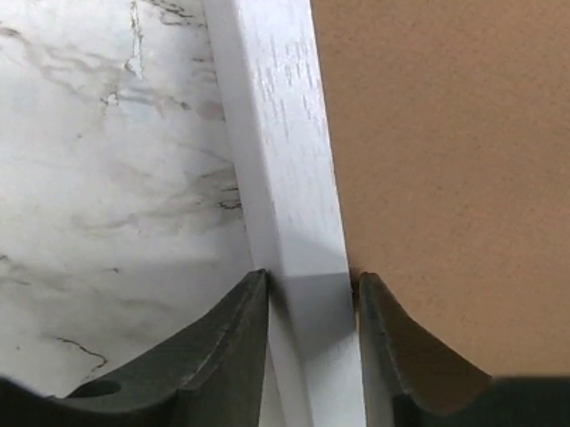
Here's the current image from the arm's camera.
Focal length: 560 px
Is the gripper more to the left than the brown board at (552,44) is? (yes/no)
Yes
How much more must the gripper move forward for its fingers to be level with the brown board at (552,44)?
2.8 inches from the fingertips.
